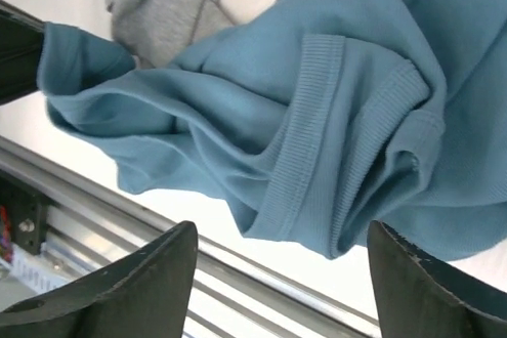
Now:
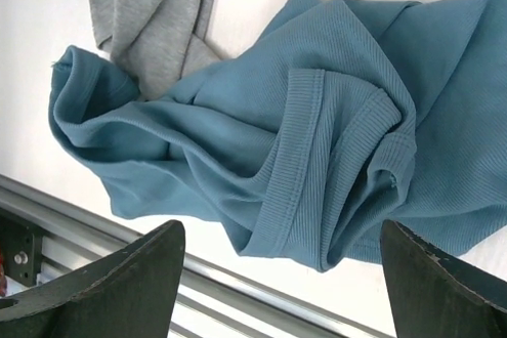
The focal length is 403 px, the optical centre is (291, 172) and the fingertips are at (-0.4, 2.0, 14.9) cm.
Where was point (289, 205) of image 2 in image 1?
[298, 186]
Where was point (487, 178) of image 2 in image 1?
out of view
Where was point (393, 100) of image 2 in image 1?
[421, 73]
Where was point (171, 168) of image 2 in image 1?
[175, 142]
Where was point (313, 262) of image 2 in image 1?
[323, 248]
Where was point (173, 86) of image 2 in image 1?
[182, 52]
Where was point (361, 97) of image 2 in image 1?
[384, 69]
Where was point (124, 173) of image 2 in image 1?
[129, 150]
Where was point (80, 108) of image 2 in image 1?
[67, 80]
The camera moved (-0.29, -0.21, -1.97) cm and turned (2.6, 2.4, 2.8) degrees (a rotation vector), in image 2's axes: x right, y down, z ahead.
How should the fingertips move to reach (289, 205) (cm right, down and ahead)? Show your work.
Same point in image 1: (298, 186)
Lens distortion: small
With the camera's turn undone = (298, 186) rotated by (-2.6, -2.4, -2.8) degrees = (282, 204)
Parallax in x = 282 - 289 = -7 px, too small to triangulate
Depth ~ 21.2 cm
Right of the camera = (x - centre x) * depth / focal length = (289 - 291) * 21.2 / 403 = -0.1 cm
Down from the camera = (y - centre y) * depth / focal length = (205 - 172) * 21.2 / 403 = 1.7 cm
Offset = (right, down, depth) - fingertips = (-0.1, 1.7, 21.2) - (-0.4, 2.0, 14.9) = (0.3, -0.3, 6.3) cm
Would the fingertips close on that exact spot? no
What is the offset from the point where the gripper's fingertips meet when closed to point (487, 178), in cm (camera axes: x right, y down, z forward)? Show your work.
Same point in image 1: out of view, so can't triangulate
Depth ~ 19.7 cm
Right of the camera = (x - centre x) * depth / focal length = (487 - 291) * 19.7 / 403 = 9.6 cm
Down from the camera = (y - centre y) * depth / focal length = (178 - 172) * 19.7 / 403 = 0.3 cm
Offset = (right, down, depth) - fingertips = (9.6, 0.3, 19.7) - (-0.4, 2.0, 14.9) = (10.0, -1.7, 4.8) cm
Would the fingertips close on that exact spot? no
